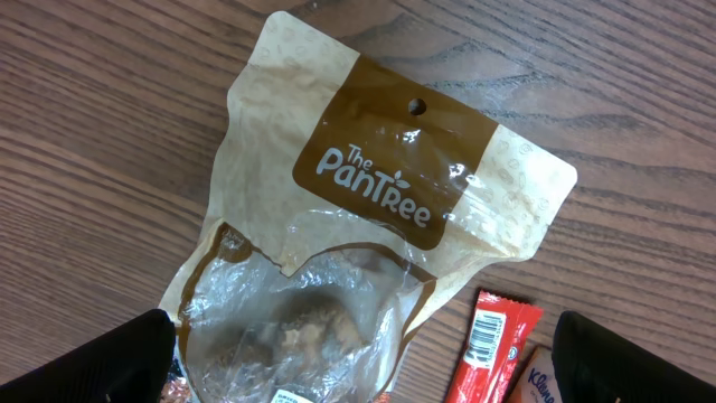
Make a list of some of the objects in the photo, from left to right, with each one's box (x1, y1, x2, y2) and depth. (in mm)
- brown plastic snack bag: [160, 12, 576, 403]; 153 mm
- red snack packet: [445, 291, 543, 403]; 189 mm

